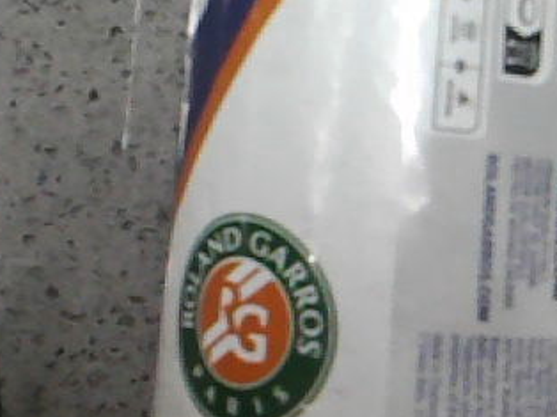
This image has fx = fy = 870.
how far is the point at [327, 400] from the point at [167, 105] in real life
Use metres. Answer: Looks like 0.094 m.
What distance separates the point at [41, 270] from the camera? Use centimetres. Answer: I'd say 16.9 cm.
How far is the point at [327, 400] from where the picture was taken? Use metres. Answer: 0.096 m from the camera.
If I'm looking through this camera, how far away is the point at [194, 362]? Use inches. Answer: Close to 4.0 in.
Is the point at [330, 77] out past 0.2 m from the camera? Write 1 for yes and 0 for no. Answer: 0
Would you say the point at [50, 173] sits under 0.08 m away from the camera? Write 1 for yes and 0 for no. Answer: 0
